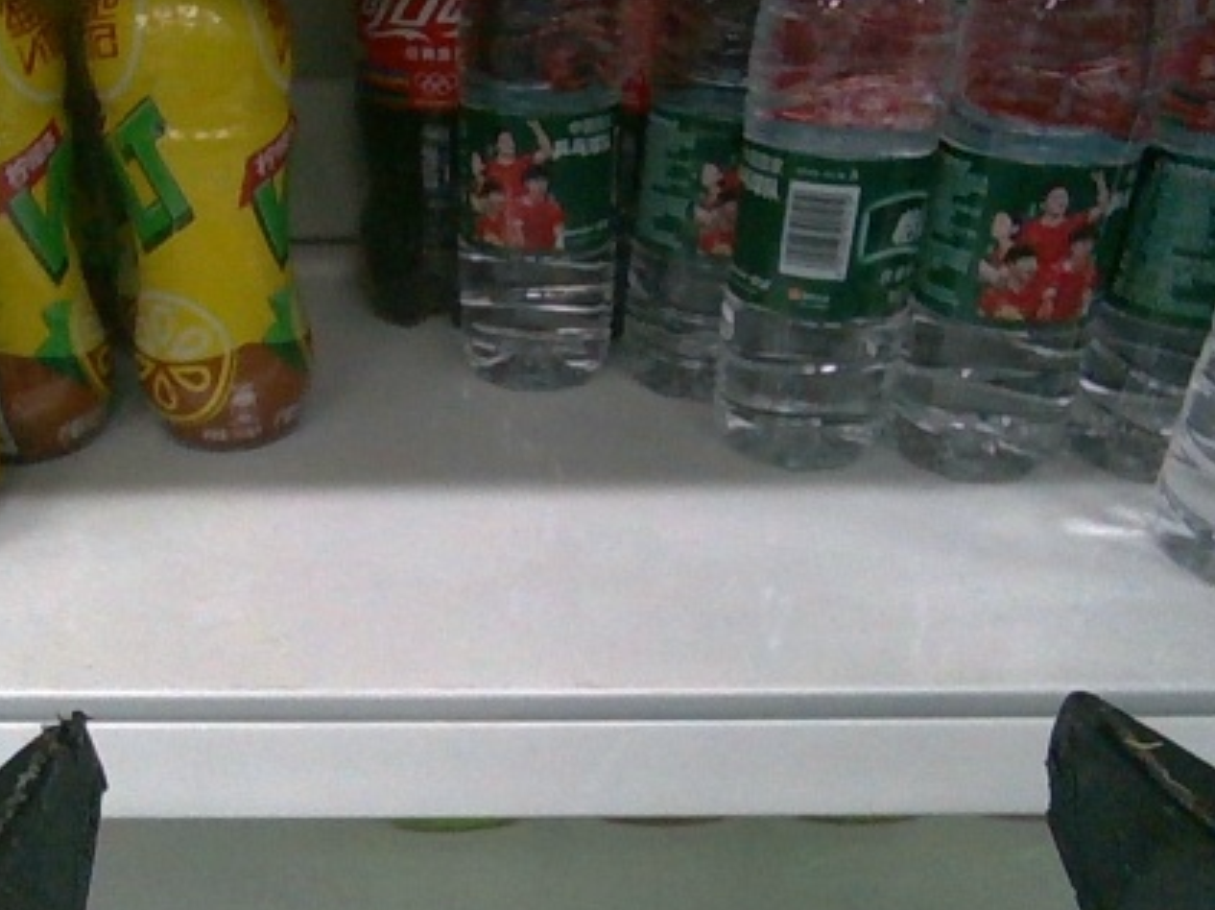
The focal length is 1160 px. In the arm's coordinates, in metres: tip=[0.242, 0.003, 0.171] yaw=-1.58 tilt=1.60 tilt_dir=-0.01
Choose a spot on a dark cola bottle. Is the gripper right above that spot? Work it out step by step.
Dark cola bottle: at (413, 113)
Going straight down, the gripper lands: below the image
Error right in the image ≈ -0.025 m
Error up in the image ≈ 0.433 m
Image right, in the arm's axes = (cos(yaw), sin(yaw)) = (cos(-1.58), sin(-1.58)) = (-0.009, -1.000)
Image up, in the arm's axes = (-sin(yaw), cos(yaw)) = (1.000, -0.009)
Move = error right · image right + error up · image up = -0.025 · (-0.009, -1.000) + 0.433 · (1.000, -0.009) = (0.433, 0.021) m
New position = tip + move = (0.242, 0.003) + (0.433, 0.021) = (0.675, 0.024) m
Length of the move = √(0.433² + 0.021²) = 0.434 m
Lined up (within 0.02 m)? 0.434 ≥ 0.02, so no
